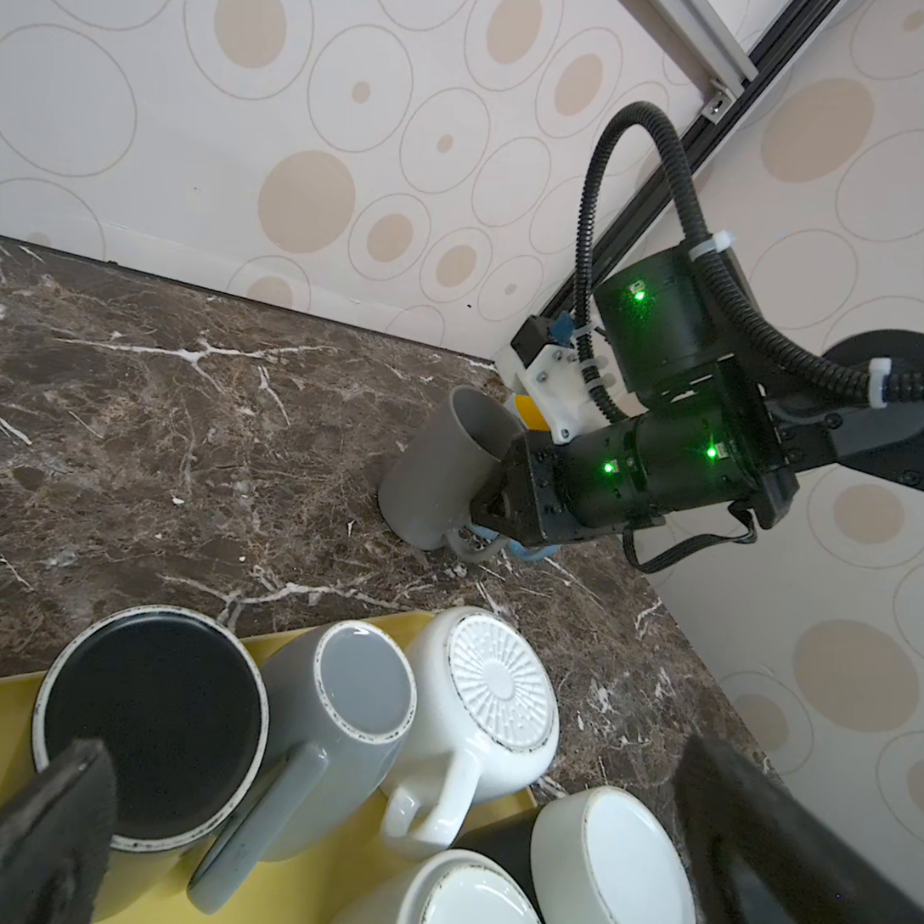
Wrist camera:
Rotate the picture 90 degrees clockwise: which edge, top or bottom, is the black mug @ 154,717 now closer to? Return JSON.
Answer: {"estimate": "top"}
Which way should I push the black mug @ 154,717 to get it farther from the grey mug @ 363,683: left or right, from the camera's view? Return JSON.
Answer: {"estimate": "left"}
